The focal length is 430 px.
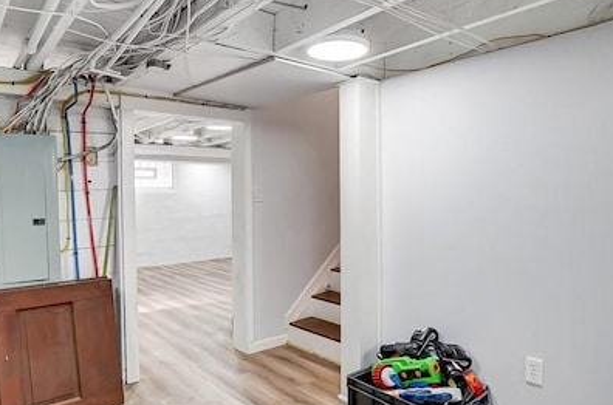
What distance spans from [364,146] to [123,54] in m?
1.43

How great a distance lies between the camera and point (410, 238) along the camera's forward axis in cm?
256

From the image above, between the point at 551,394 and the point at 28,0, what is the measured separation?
305 centimetres

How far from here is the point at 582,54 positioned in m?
1.92

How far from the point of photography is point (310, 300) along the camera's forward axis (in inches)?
158

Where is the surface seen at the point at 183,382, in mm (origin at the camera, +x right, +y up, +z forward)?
(-876, -1283, 3043)

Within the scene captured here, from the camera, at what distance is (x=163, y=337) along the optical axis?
3994 mm

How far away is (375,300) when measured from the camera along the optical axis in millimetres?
2687

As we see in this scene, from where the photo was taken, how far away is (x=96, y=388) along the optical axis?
2.61 m

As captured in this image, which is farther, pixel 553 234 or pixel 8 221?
pixel 8 221

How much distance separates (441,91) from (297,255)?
208 cm

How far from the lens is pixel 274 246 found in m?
3.79

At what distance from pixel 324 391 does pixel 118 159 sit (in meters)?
2.12

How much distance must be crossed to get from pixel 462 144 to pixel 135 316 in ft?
8.00

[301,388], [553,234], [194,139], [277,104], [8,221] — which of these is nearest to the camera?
[553,234]

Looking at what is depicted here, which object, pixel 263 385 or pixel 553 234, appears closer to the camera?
pixel 553 234

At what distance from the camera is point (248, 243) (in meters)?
3.63

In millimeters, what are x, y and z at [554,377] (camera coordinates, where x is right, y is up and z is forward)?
(1153, -817, 2016)

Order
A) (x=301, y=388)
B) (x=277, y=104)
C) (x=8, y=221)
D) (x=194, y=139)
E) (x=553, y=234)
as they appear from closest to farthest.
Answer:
1. (x=553, y=234)
2. (x=8, y=221)
3. (x=301, y=388)
4. (x=277, y=104)
5. (x=194, y=139)

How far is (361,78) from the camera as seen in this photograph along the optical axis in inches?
103

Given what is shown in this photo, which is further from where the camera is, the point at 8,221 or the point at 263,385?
the point at 263,385

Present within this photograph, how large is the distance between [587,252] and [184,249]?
7.60m

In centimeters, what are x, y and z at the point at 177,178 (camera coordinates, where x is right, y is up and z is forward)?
(-257, 47, 854)
